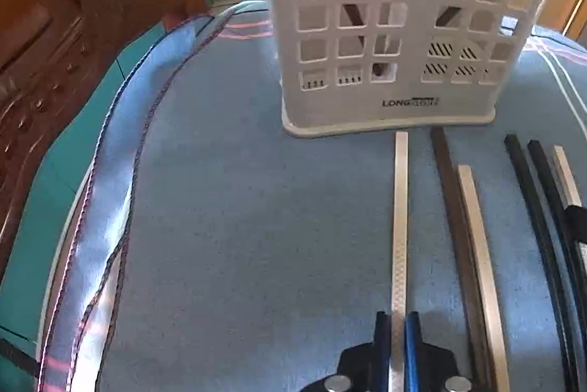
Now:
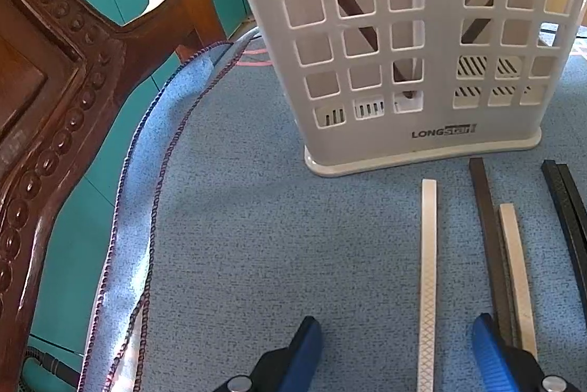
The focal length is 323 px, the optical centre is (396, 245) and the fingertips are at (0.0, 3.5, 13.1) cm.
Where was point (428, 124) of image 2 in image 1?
[398, 95]
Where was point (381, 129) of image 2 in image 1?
[357, 95]
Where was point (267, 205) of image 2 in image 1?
[246, 160]
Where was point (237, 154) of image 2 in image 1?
[219, 113]
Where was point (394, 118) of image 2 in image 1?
[369, 86]
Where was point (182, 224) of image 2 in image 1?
[163, 175]
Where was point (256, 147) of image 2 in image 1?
[236, 108]
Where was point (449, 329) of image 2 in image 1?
[416, 268]
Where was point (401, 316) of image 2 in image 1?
[373, 258]
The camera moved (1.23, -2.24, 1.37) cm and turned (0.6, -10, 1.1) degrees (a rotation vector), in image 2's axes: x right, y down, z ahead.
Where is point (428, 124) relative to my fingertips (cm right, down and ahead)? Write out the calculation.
Same point in image 1: (398, 95)
Lens distortion: too large to triangulate
Depth by eye: about 15.0 cm
Right of the camera: about 1.6 cm
Down from the camera: about -5.9 cm
From the fingertips = (right, down, depth) - fingertips = (1.6, -5.9, 15.0) - (0.0, 3.5, 13.1) = (1.6, -9.4, 1.9) cm
If I closed now, would that point be between the fingertips? no
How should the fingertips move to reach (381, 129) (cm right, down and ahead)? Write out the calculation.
Same point in image 1: (357, 95)
Lens distortion: too large to triangulate
Depth by eye: about 14.8 cm
Right of the camera: about -0.7 cm
Down from the camera: about -5.6 cm
From the fingertips = (right, down, depth) - fingertips = (-0.7, -5.6, 14.8) - (0.0, 3.5, 13.1) = (-0.7, -9.1, 1.7) cm
If I closed now, would that point be between the fingertips? no
